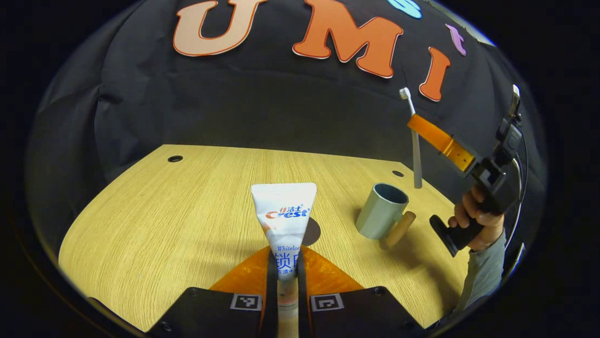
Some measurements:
**Question:** Give me the depth of the pale wooden desktop located at 165,218.
**Answer:** 26.4 cm or so.

**Question:** Which is nearest the camera out of point 398,273 and point 184,61?
**Answer:** Point 398,273 sits closer.

**Question:** Please report the distance between the lens and point 297,50.
**Answer:** The depth is 39.5 cm.

**Question:** Which is the more faraway one, point 396,133 or point 178,262?
**Answer:** It would be point 396,133.

